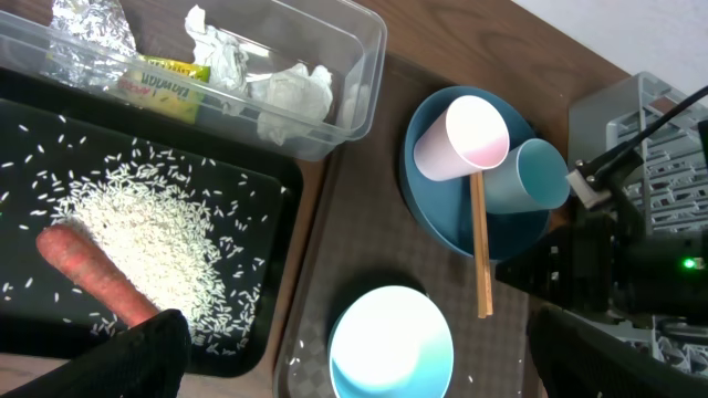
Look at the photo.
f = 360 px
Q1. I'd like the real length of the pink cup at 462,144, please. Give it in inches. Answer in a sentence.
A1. Physically, the pink cup at 462,144 is about 3.8 inches in length.

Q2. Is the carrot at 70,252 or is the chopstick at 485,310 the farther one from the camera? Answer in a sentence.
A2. Between the carrot at 70,252 and the chopstick at 485,310, the object deeper in the scene is the chopstick.

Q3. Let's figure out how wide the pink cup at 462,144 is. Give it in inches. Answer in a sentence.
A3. To fit around the pink cup at 462,144, the fingers should spread 2.7 inches.

